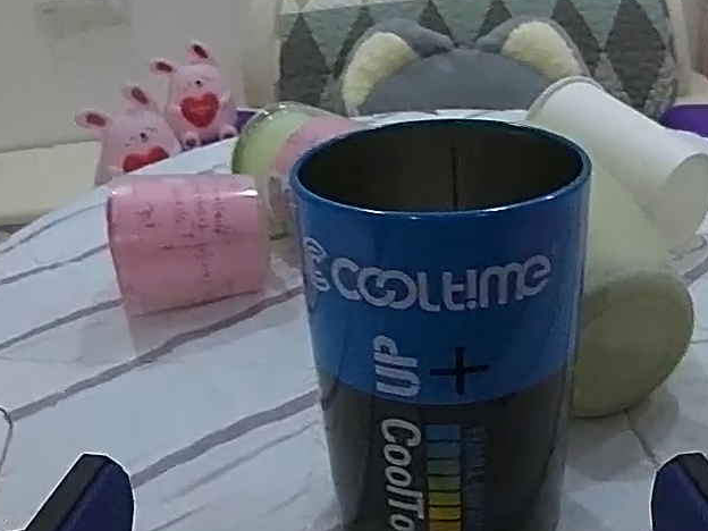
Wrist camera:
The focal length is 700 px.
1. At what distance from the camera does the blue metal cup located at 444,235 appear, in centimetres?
12.6 cm.
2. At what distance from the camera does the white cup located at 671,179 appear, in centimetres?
30.1 cm.
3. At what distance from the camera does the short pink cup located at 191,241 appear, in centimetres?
29.0 cm.
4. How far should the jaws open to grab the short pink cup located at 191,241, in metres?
0.068 m.
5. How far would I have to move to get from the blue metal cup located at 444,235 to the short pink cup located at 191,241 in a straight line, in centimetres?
18.9 cm.
